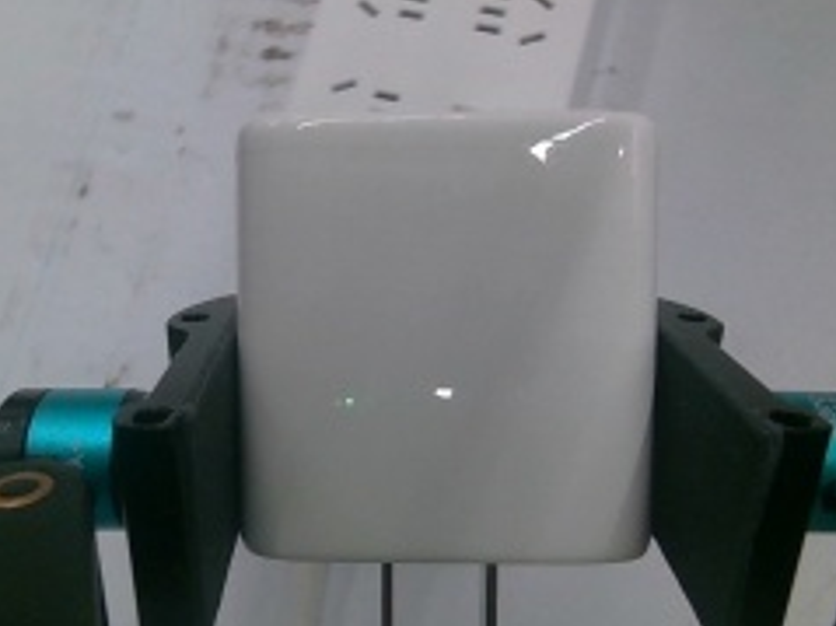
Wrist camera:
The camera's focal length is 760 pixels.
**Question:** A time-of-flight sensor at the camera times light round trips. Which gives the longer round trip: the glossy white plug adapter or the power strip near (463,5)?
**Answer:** The power strip

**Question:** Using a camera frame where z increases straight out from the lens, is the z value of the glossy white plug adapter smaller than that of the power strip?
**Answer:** Yes

